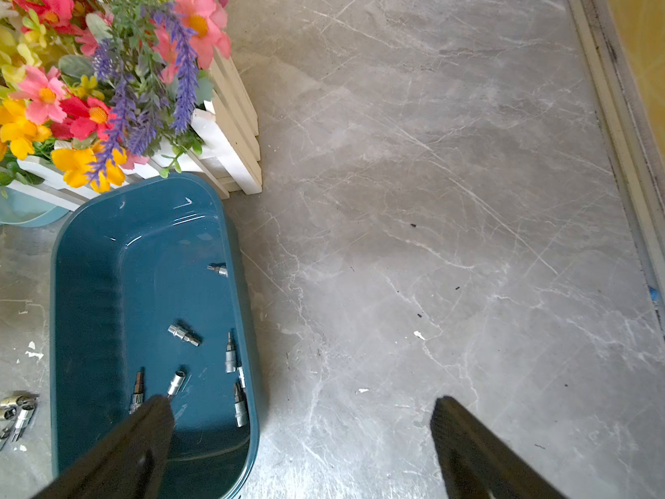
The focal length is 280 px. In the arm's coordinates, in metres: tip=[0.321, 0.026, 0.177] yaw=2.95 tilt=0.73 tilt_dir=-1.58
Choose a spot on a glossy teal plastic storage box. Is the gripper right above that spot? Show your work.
Glossy teal plastic storage box: pixel (139, 243)
Going straight down, the gripper lands at: (328, 359)
Gap right in the image ≈ -0.207 m
Gap up in the image ≈ 0.108 m
Image right, in the arm's axes = (cos(yaw), sin(yaw)) = (cos(2.95), sin(2.95)) = (-0.982, 0.190)
Image up, in the arm's axes = (-sin(yaw), cos(yaw)) = (-0.190, -0.982)
Move = gap right × image right + gap up × image up = -0.207 × (-0.982, 0.190) + 0.108 × (-0.190, -0.982) = (0.183, -0.145) m
New position = tip + move = (0.321, 0.026) + (0.183, -0.145) = (0.504, -0.119) m
Distance to move = √(0.183² + (-0.145)²) = 0.233 m
Lined up (within 0.02 m)? 0.233 ≥ 0.02, so no
